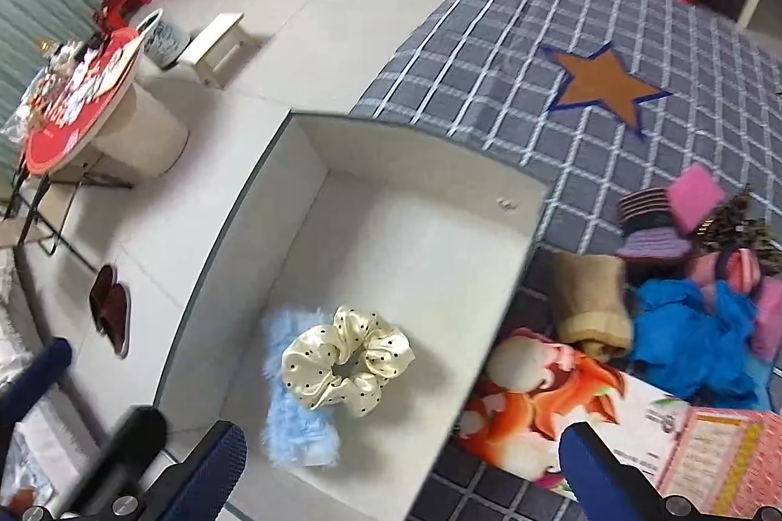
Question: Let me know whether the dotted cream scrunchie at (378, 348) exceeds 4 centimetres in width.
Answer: Yes

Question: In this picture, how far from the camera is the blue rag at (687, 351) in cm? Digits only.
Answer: 22

